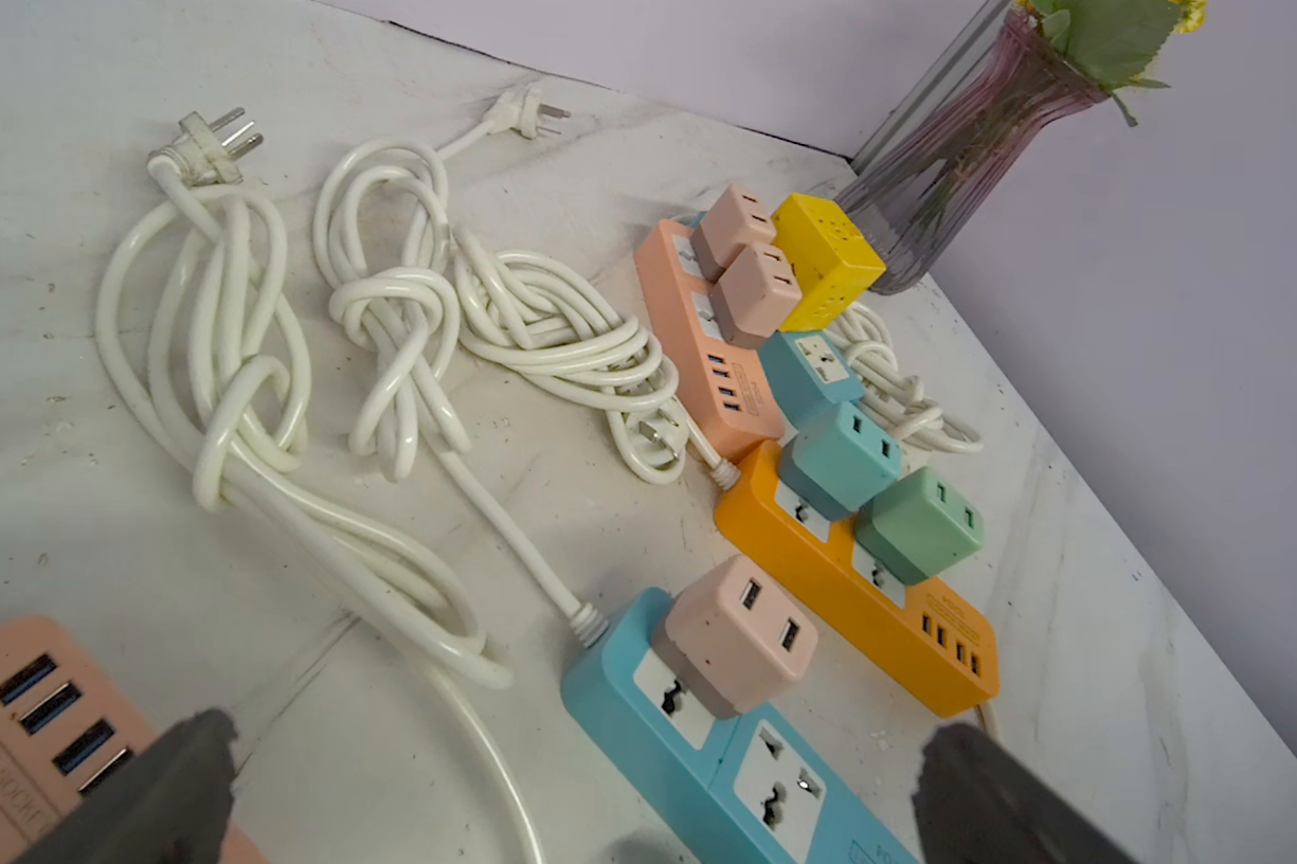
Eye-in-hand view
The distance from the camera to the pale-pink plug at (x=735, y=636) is 257 mm.
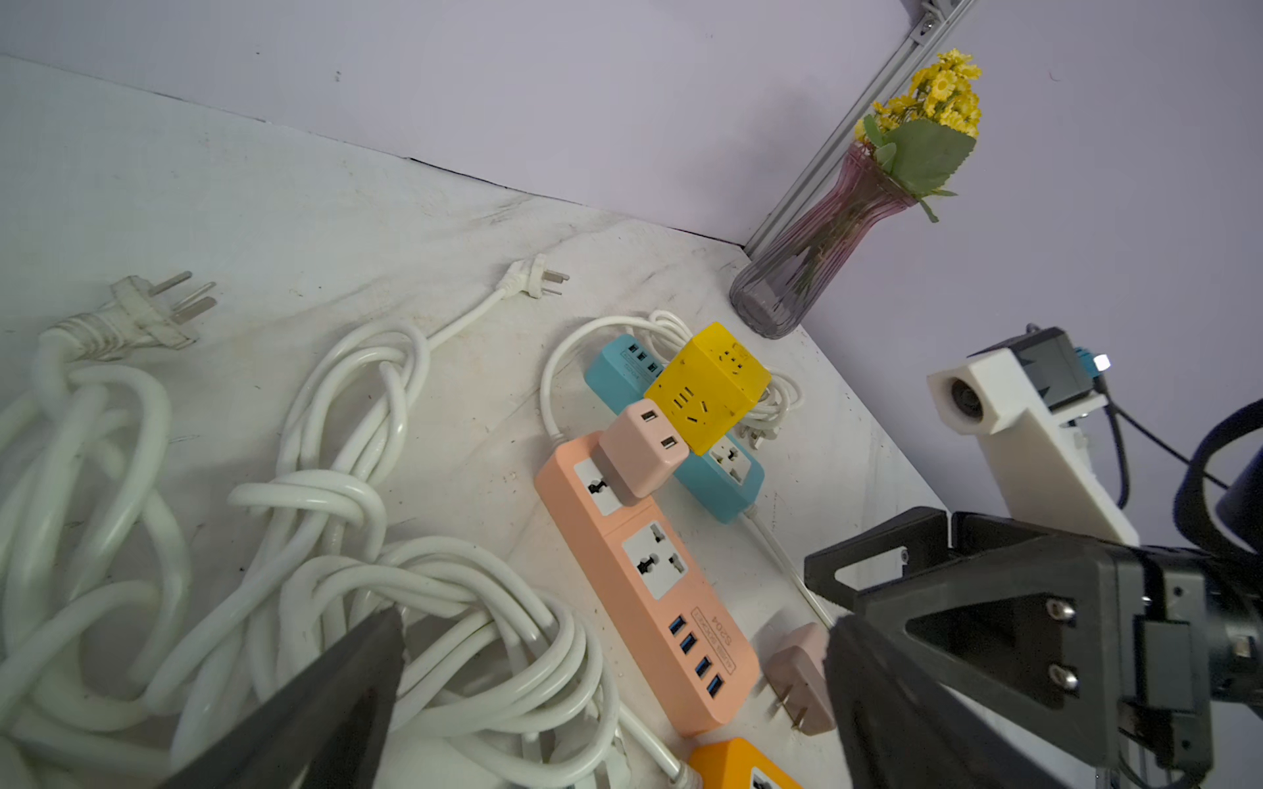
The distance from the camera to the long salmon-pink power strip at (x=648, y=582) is 243 mm.
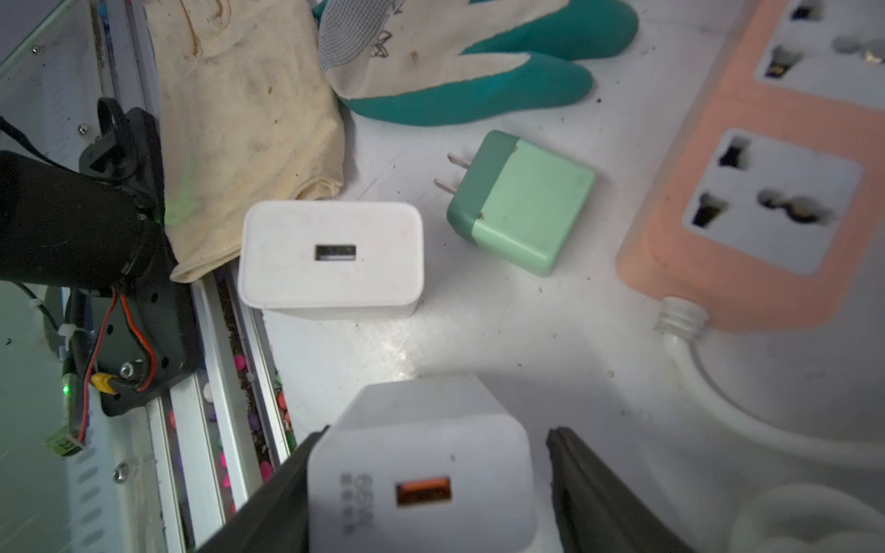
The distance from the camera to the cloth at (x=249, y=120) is 196 mm.
